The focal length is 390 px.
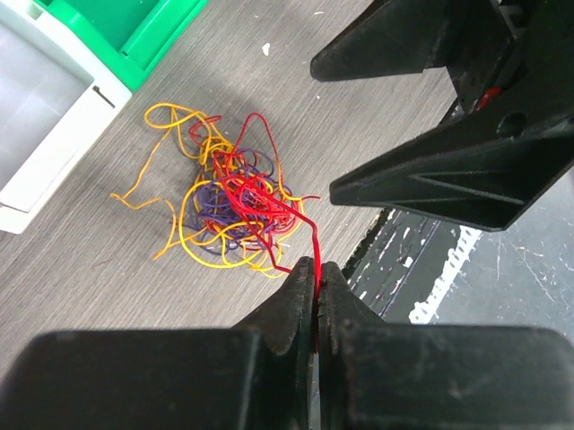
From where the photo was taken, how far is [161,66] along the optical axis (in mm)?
316

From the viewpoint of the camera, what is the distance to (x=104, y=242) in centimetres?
31.4

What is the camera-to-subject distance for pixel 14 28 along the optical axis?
0.27 meters

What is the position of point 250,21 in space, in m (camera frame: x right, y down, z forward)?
(-0.030, -0.167, 0.338)

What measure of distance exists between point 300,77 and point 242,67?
54 mm

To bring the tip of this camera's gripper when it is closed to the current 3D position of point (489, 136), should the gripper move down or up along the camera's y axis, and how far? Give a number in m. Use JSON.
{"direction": "up", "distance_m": 0.045}

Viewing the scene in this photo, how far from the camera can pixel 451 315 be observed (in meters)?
0.46

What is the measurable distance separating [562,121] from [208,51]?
0.28 m

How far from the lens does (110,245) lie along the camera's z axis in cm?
31.6

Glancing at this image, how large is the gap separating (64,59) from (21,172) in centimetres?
7.8

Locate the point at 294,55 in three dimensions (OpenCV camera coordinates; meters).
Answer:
(0.008, -0.146, 0.355)

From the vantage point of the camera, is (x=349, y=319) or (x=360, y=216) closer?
(x=349, y=319)

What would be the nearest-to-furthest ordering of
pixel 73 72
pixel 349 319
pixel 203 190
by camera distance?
pixel 349 319 → pixel 73 72 → pixel 203 190

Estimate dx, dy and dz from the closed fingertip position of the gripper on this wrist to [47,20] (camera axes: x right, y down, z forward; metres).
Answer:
(-0.140, -0.124, 0.072)

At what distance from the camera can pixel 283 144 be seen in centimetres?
36.0

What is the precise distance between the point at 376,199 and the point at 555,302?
528 mm

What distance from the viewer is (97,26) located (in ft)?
0.97

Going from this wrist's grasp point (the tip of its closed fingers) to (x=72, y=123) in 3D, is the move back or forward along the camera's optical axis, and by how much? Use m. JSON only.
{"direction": "forward", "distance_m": 0.111}

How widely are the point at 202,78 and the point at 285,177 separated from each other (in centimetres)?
11.1

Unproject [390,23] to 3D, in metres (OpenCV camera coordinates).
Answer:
(0.051, -0.094, 0.186)

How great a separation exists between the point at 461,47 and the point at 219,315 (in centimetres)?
28.3

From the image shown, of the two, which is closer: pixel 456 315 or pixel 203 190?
pixel 203 190

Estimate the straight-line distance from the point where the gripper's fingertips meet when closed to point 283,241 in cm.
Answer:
22.1

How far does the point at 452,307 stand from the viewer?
45.6 centimetres

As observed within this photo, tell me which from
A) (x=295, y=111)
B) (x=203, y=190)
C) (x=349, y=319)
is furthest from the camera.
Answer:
(x=295, y=111)

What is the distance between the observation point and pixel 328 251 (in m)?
0.39

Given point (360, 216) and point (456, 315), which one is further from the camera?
point (456, 315)
